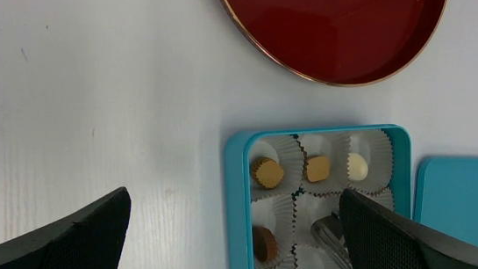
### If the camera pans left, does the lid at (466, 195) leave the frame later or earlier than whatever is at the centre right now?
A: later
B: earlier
B

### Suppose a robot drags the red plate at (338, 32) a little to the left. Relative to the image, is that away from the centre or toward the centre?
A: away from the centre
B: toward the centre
B

